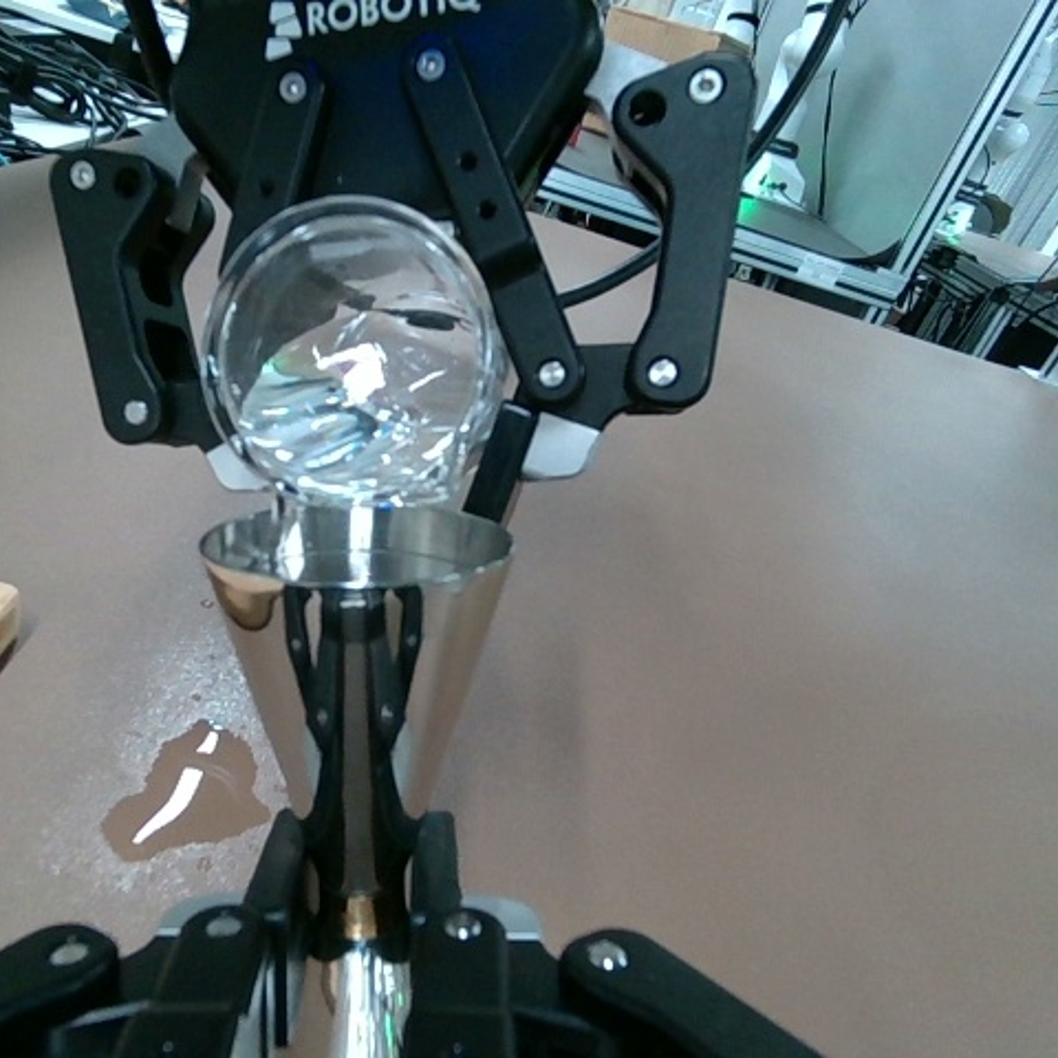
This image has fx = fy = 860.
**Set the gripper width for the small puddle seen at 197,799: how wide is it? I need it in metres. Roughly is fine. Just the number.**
0.04

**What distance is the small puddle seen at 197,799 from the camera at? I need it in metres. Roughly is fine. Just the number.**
0.24

